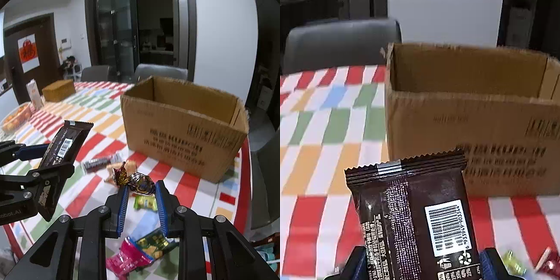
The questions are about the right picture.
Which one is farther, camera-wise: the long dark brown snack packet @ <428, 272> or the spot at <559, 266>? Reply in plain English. The spot at <559, 266> is farther.
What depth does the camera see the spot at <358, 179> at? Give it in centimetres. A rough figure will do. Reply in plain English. Somewhere near 13 cm.
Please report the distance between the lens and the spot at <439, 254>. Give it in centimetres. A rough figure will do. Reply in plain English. It's about 10 cm away.
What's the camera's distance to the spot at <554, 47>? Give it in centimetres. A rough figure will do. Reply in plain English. Close to 263 cm.
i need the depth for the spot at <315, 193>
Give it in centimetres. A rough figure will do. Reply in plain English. It's about 33 cm away.
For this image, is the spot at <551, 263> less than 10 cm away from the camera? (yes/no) No.
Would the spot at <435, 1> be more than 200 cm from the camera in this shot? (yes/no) No.
